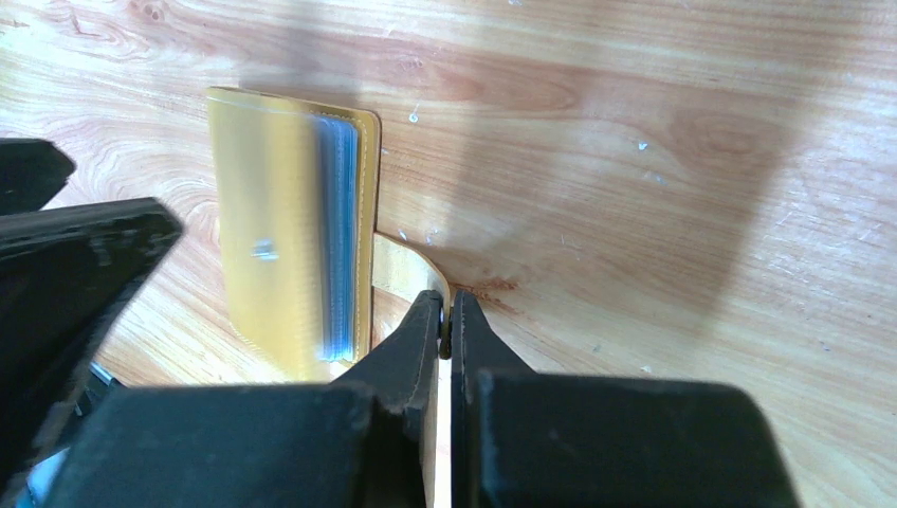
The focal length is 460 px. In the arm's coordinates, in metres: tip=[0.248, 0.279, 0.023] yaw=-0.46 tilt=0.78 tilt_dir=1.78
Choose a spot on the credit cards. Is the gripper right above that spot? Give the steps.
Credit cards: pixel (339, 238)
Going straight down, the gripper lands at: (443, 295)
Error right in the picture ≈ -0.034 m
Error up in the picture ≈ 0.019 m
Picture right, in the arm's axes = (cos(yaw), sin(yaw)) = (cos(-0.46), sin(-0.46)) = (0.896, -0.444)
Picture up, in the arm's axes = (-sin(yaw), cos(yaw)) = (0.444, 0.896)
Move = error right · picture right + error up · picture up = -0.034 · (0.896, -0.444) + 0.019 · (0.444, 0.896) = (-0.022, 0.032) m
Goal = tip + move = (0.248, 0.279) + (-0.022, 0.032) = (0.226, 0.311) m
Distance to move = √((-0.022)² + 0.032²) = 0.039 m
Lined up (within 0.02 m)? 0.039 ≥ 0.02, so no
